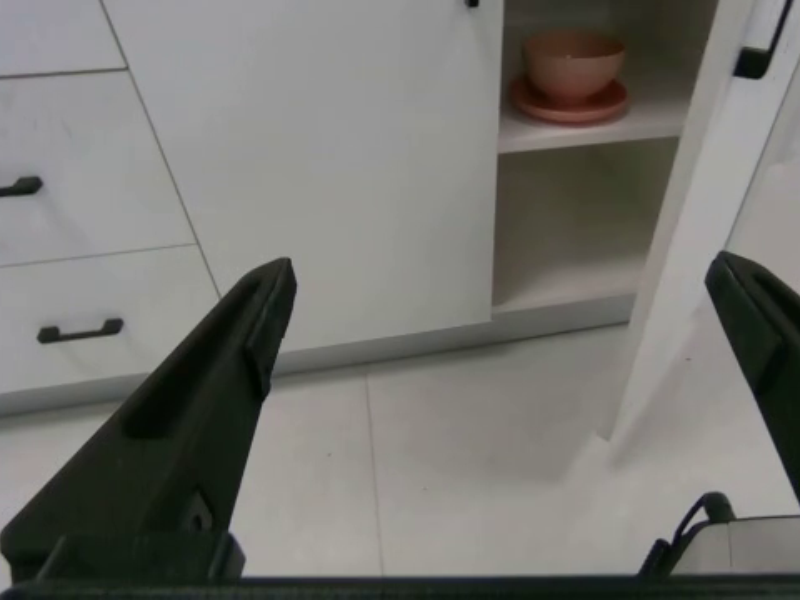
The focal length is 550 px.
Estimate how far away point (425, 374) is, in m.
0.920
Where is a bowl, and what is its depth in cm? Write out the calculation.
Location: (559, 60)
Opposite edges: (525, 67), (619, 67)
Span in the image = 619 - 525 = 94 px
Actual span ≈ 12.5 cm
Distance = focal length × actual span / span in the image = 550 × 12.5 / 94 = 73.1 cm
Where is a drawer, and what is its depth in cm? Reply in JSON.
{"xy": [55, 130], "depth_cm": 57.5}
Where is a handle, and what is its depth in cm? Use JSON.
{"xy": [29, 184], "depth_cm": 59.5}
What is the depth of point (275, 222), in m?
0.683
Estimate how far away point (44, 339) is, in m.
0.721
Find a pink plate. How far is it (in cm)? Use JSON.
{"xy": [607, 102], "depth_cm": 75.4}
